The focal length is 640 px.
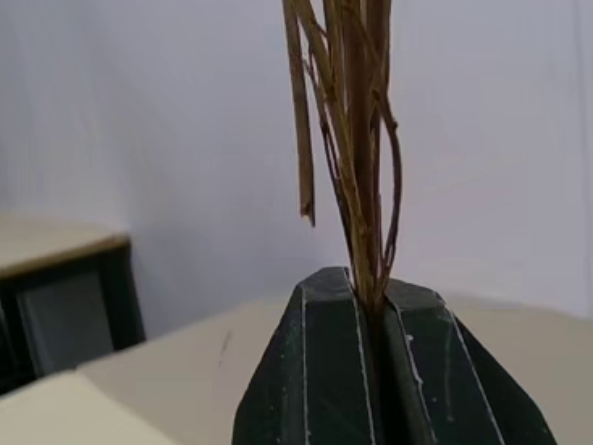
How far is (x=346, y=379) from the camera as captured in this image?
66mm

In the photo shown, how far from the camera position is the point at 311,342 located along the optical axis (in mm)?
72

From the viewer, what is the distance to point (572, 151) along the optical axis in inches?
23.92

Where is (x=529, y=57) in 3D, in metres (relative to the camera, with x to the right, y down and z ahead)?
(0.228, -0.161, 0.621)

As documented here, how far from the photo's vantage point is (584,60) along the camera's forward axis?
0.581 m

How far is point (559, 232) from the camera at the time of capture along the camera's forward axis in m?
0.635

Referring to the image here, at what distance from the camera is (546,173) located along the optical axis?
63.3cm

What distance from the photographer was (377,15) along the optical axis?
83mm

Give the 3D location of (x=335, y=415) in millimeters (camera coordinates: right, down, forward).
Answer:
(4, 19, 62)

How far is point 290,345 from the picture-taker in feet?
0.240

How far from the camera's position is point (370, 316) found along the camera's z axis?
3.22 inches
